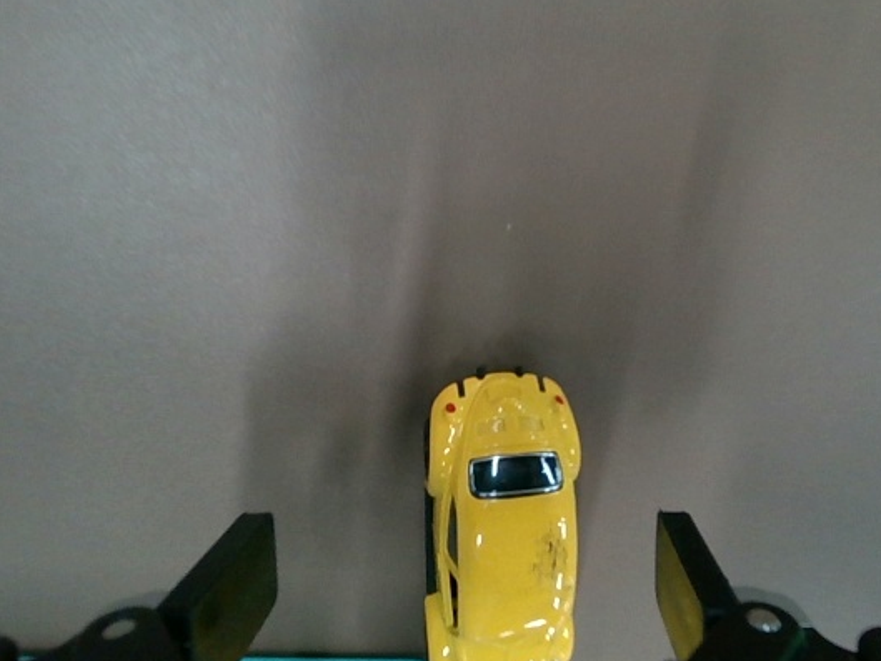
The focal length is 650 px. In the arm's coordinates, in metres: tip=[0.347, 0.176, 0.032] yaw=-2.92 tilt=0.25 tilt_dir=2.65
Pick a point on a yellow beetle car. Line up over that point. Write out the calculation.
Yellow beetle car: at (503, 541)
Going straight down, the gripper lands at: (465, 515)
Error right in the picture: about 0.010 m
Error up in the picture: about -0.007 m
Picture right, in the arm's axes = (cos(yaw), sin(yaw)) = (cos(-2.92), sin(-2.92)) = (-0.976, -0.220)
Picture up, in the arm's axes = (-sin(yaw), cos(yaw)) = (0.220, -0.976)
Move = error right * picture right + error up * picture up = 0.010 * (-0.976, -0.220) + (-0.007) * (0.220, -0.976) = (-0.011, 0.005) m
Goal = tip + move = (0.347, 0.176) + (-0.011, 0.005) = (0.336, 0.181) m
Length of the move = sqrt((-0.011)^2 + 0.005^2) = 0.012 m
Lined up before the move (within 0.02 m)? 0.012 < 0.02, so yes
